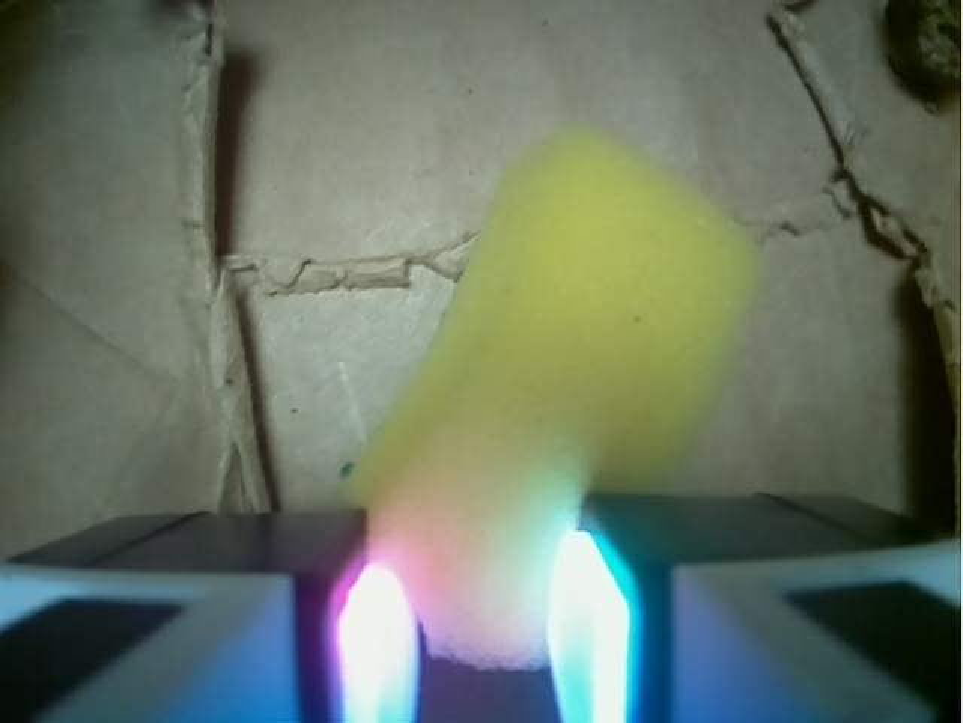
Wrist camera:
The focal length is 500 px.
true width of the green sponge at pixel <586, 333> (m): 0.04
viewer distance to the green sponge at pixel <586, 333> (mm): 76
